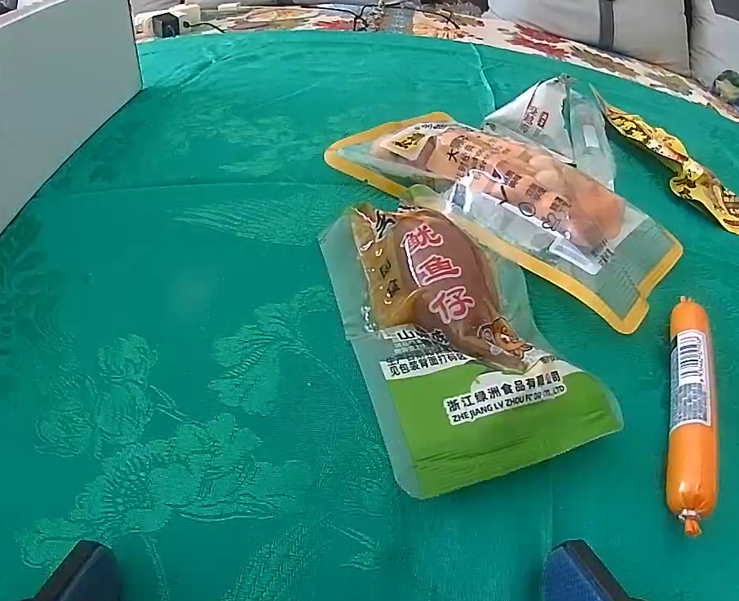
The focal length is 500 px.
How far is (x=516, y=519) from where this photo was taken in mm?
114

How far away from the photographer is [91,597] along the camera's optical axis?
0.259ft

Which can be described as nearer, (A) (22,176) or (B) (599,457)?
(B) (599,457)

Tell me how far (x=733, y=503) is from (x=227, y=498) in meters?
0.152

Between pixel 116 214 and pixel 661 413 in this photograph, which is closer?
pixel 661 413

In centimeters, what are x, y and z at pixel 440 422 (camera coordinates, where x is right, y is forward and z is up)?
(1.8, 12.0, -3.0)

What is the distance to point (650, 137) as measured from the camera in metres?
0.309

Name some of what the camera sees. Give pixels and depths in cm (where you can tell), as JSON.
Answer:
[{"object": "orange sausage", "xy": [692, 411], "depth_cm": 12.7}, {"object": "squid pouch", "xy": [464, 346], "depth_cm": 14.0}, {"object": "green bed cover", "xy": [200, 346], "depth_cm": 15.2}, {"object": "yellow packet", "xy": [679, 165], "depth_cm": 28.3}, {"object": "clear packet", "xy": [553, 122]}]

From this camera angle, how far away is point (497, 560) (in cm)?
10.5

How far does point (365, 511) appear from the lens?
11.4 cm

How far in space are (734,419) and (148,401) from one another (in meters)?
0.198

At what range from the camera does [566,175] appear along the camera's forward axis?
20.3 centimetres

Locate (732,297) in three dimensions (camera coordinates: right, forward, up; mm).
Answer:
(175, 198, 11)

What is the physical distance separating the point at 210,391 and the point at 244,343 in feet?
0.068

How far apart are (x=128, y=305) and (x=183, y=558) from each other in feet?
0.318

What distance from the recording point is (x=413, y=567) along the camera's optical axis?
0.340 feet

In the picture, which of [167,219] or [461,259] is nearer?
[461,259]

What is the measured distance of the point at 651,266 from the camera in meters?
0.193
